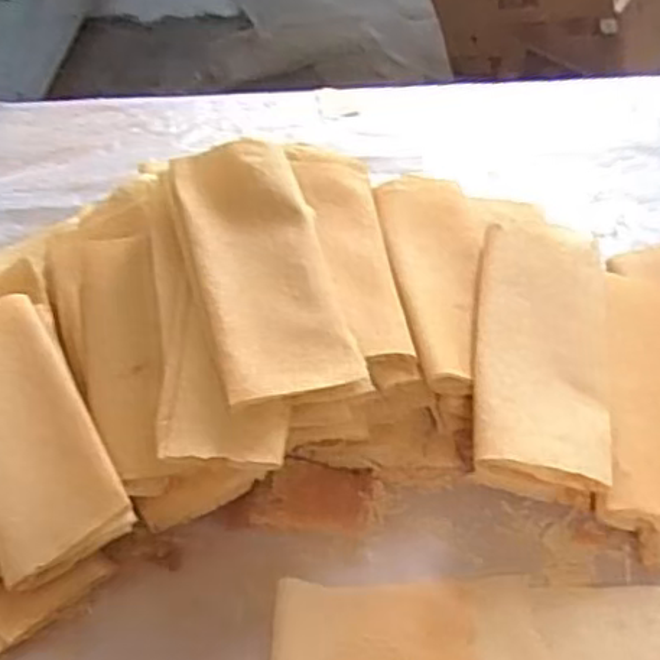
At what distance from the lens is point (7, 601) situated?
2.031 ft

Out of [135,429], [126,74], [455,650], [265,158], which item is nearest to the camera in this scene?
[455,650]

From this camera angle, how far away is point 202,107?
1.136 m

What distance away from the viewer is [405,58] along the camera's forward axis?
195.3 cm

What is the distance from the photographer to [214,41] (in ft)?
7.033

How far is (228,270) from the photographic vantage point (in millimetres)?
700

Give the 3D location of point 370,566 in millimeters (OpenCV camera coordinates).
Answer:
(34, 197, 666)

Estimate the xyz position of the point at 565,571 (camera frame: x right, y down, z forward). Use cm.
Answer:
(19.2, 19.7, 65.2)

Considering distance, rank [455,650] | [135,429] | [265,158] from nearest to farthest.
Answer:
[455,650] → [135,429] → [265,158]

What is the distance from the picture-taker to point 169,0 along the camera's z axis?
7.211ft

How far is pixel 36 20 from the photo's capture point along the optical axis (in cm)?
150.6

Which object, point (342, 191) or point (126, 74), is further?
point (126, 74)

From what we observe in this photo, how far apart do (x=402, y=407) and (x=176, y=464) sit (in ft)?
0.689

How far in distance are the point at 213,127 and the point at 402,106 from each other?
0.255 metres

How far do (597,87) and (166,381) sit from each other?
800 mm

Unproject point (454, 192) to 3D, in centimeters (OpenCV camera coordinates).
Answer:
(12.6, -13.8, 84.5)

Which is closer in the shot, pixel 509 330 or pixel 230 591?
pixel 230 591

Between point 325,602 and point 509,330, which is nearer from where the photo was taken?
point 325,602

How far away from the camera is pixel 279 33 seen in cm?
207.1

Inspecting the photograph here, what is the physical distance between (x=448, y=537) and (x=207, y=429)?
0.734 ft

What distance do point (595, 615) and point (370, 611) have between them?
0.177 m

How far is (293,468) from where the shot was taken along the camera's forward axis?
0.715 metres

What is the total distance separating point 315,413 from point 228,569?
149 mm
